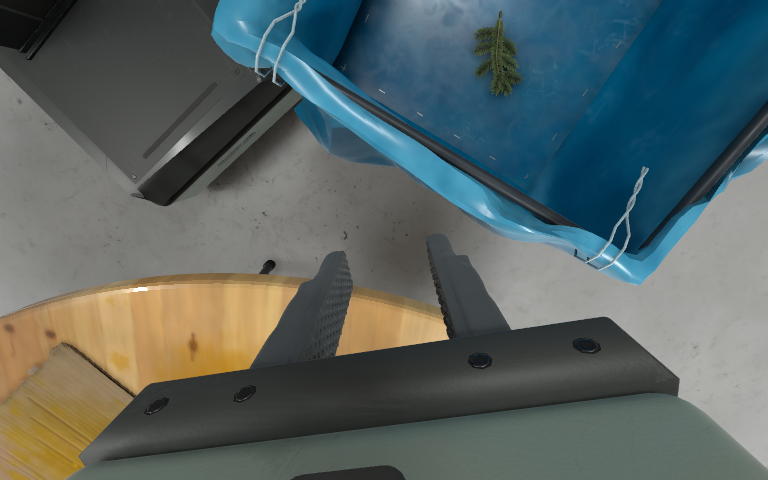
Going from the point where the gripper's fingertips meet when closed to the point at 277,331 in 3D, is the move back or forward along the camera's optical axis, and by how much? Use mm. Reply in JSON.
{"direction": "back", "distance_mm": 73}

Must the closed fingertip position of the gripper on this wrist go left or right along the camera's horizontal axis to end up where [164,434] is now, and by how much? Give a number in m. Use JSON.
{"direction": "left", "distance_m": 0.046}

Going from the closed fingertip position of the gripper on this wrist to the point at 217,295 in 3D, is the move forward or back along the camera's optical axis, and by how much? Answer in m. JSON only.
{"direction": "forward", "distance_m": 0.100}

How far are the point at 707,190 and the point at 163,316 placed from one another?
0.507 metres

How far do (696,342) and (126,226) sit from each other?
201.0cm

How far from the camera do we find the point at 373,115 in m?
0.274

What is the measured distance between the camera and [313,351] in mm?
107

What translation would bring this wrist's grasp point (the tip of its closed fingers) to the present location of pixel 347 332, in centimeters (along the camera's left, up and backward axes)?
(3.6, -7.2, -10.7)

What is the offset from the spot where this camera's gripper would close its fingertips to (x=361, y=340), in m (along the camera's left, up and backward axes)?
(0.023, -0.080, -0.109)

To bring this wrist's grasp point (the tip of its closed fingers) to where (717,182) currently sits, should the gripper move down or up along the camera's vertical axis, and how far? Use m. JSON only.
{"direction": "up", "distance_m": 0.065}

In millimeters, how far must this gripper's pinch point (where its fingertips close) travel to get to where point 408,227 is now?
857

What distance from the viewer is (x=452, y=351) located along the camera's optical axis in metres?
0.069

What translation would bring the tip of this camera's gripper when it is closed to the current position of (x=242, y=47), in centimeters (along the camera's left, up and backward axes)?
(12.2, 17.5, -8.4)

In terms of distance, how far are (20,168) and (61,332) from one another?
3.797 feet

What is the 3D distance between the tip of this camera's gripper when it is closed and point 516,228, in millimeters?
160

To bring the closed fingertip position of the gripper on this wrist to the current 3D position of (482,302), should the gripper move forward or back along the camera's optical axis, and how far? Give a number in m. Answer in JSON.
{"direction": "back", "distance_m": 0.082}

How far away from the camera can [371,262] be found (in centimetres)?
107.9

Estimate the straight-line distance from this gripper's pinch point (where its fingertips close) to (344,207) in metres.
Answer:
0.856

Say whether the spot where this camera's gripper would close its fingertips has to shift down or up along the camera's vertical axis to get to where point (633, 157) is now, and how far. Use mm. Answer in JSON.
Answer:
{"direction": "up", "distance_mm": 115}

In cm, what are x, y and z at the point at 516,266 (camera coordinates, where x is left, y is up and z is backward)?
(-44.2, -8.8, -106.6)
